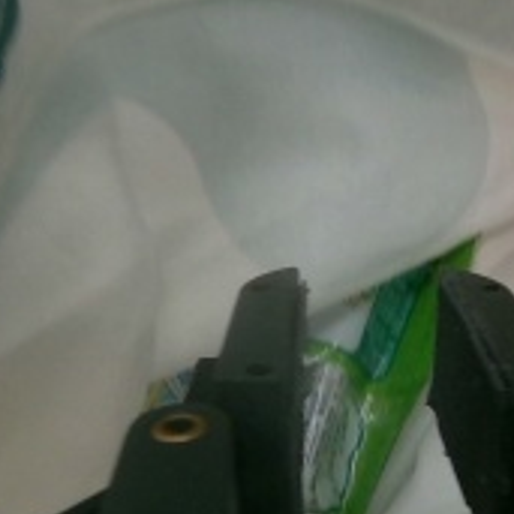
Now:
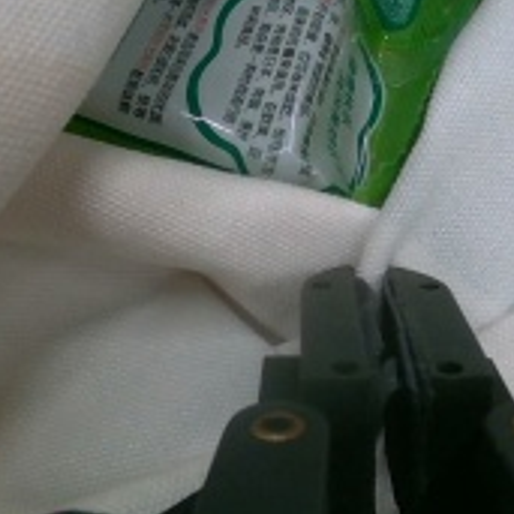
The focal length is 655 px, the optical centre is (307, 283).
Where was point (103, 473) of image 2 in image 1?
out of view
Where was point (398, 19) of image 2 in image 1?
[377, 375]
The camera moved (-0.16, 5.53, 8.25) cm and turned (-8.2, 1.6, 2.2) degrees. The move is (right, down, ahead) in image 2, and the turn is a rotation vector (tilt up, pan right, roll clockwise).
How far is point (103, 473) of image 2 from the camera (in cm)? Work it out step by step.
Same point in image 1: out of view, so can't triangulate
Estimated depth: about 9.3 cm
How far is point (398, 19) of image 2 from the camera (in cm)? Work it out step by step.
Same point in image 1: (377, 375)
Lens distortion: small
Without the rotation = (377, 375) rotated by (8.2, -1.6, -2.2) degrees = (360, 278)
Shift in y = 278 - 19 = 259 px
Pixels from centre = 278 - 283 = -5 px
Depth = (focal length * move down - pixels from centre * move ahead) / shift = (655 * 5.53 - (-5) * 8.25) / 259 = (3622.15 - (-41.25)) / 259 = 3663.4 / 259 = 14.1 cm
